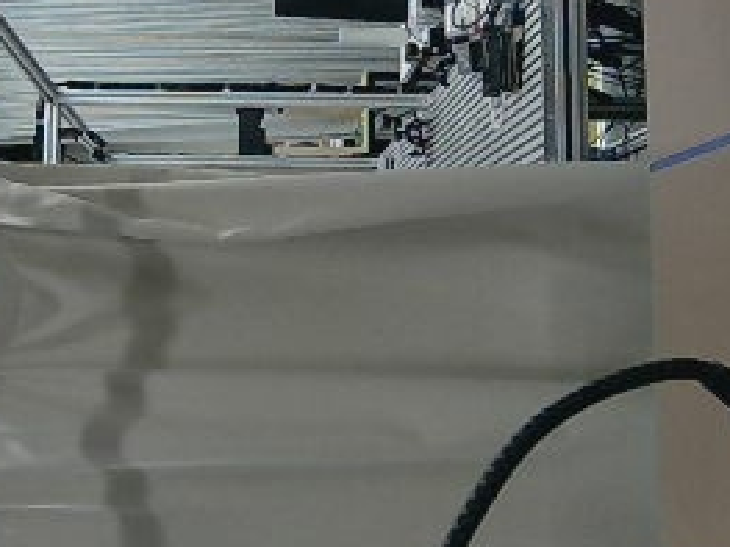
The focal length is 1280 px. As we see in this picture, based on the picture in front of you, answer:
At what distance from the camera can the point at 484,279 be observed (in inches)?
74.61

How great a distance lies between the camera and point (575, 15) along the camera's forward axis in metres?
1.974

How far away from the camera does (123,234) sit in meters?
1.859

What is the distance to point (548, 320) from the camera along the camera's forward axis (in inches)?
75.11

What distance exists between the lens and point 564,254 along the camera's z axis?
1904 mm

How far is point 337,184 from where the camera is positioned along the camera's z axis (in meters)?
1.863

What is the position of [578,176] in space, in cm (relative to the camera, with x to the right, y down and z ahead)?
(31.3, -14.3, 187.7)

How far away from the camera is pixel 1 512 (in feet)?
6.045

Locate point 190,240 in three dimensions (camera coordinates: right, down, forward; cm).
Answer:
(-25.4, -4.9, 186.6)

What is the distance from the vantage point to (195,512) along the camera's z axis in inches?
73.28

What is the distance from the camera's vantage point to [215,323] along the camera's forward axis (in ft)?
6.167

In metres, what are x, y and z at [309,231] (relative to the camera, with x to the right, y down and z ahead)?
(-0.081, -0.061, 1.865)
